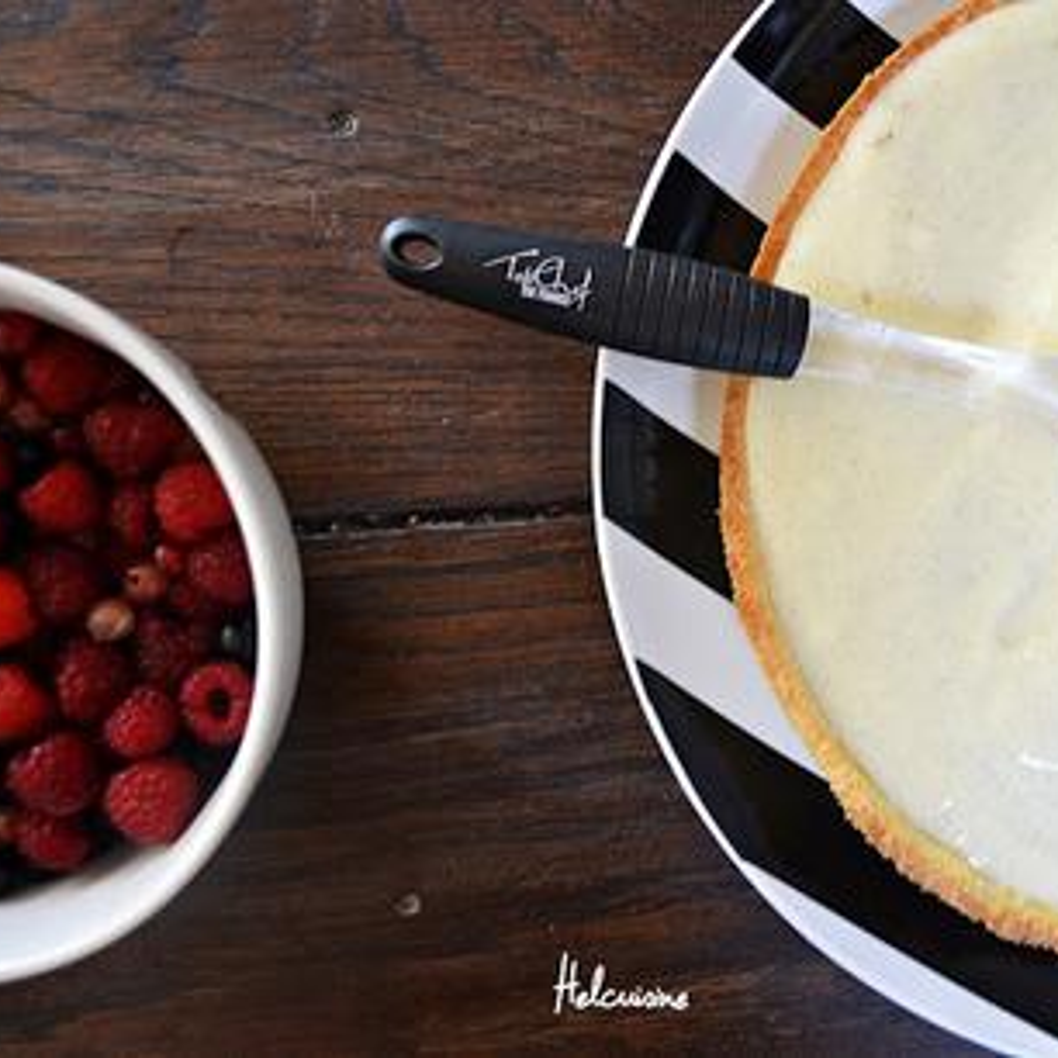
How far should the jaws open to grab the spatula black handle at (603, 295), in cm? 2.3
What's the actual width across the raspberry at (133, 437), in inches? 0.7
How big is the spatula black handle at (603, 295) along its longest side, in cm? 9.8
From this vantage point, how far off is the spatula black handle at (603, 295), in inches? 24.2
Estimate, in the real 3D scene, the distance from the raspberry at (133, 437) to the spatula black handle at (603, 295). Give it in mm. 126
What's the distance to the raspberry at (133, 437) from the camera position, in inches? 25.8
